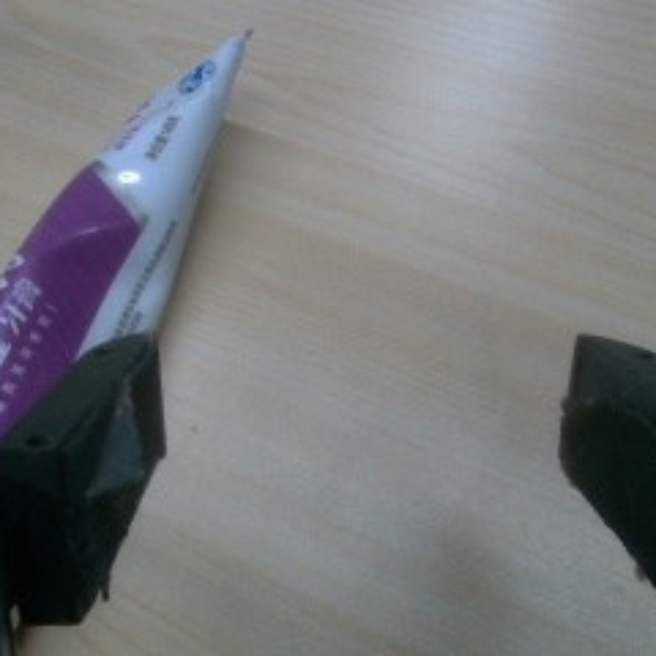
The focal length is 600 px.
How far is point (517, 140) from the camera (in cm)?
20.0
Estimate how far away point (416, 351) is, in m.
0.156
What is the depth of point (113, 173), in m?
0.150
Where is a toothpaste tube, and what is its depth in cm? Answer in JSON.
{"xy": [80, 288], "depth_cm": 13.7}
